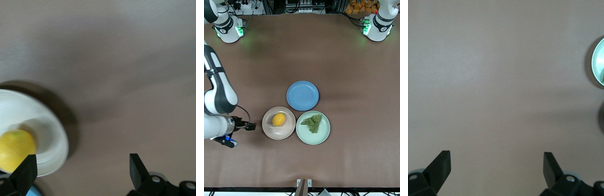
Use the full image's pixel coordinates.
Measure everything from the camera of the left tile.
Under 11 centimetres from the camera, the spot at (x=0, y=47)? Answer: No
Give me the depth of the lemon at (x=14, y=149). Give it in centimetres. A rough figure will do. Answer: 24 centimetres
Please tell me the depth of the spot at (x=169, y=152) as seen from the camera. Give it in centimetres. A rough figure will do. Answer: 28 centimetres
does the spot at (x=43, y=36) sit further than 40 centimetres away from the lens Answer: No
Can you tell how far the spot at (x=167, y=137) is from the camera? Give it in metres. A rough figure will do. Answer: 0.27 metres
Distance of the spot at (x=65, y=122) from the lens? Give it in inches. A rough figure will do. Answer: 11 inches
